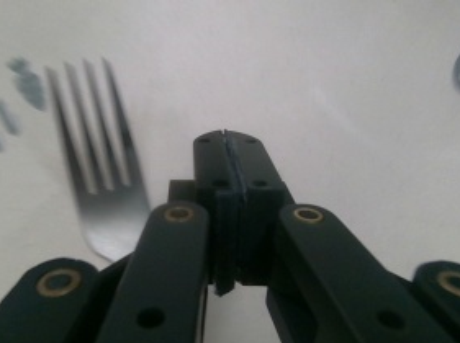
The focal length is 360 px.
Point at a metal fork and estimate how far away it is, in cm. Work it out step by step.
Pixel: (112, 200)
Edges: (68, 167), (135, 152)
Apparent size = sqrt((135 - 68)^2 + (167 - 152)^2) = 69 px
Physical size: about 2.3 cm
Distance = focal length * physical size / apparent size = 360 * 2.3 / 69 = 12.0 cm
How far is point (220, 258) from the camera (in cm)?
9.0
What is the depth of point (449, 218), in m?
0.149
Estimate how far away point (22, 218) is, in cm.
11.5
